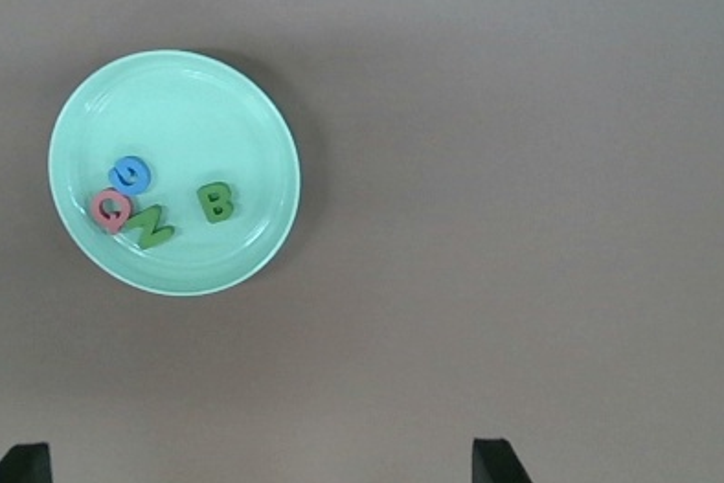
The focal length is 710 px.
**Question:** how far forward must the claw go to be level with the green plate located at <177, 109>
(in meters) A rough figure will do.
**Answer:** Roughly 0.41 meters ahead of the tips.

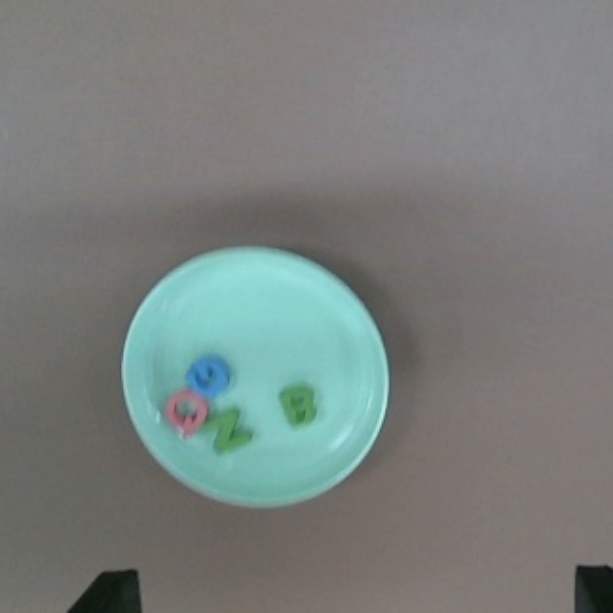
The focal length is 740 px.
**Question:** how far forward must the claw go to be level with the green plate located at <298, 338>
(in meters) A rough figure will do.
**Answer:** Roughly 0.40 meters ahead of the tips.

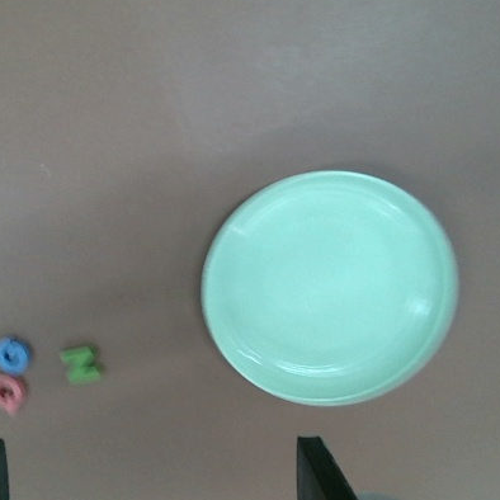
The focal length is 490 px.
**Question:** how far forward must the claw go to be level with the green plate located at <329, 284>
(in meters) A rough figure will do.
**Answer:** Roughly 0.26 meters ahead of the tips.

